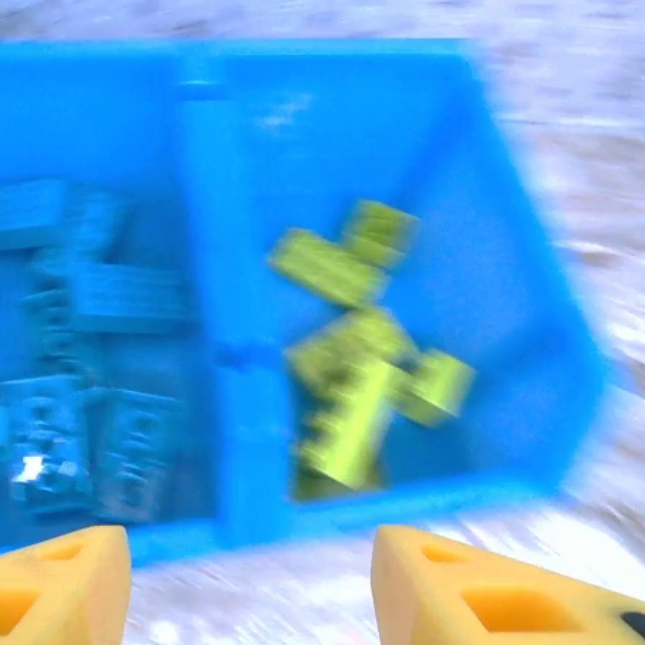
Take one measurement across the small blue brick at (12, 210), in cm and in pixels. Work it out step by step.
Physical size ≈ 3.8 cm
Opposite edges: (10, 184), (15, 249)
Apparent size = √((15 − 10)² + (249 − 184)²) = 65 px
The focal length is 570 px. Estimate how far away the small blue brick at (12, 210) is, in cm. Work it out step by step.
Depth = focal length × physical size / apparent size = 570 × 3.8 / 65 = 33.3 cm
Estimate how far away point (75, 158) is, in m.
0.320
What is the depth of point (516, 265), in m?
0.270
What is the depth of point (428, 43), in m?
0.298
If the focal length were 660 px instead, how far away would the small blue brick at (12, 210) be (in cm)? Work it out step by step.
Depth = focal length × physical size / apparent size = 660 × 3.8 / 65 = 38.6 cm
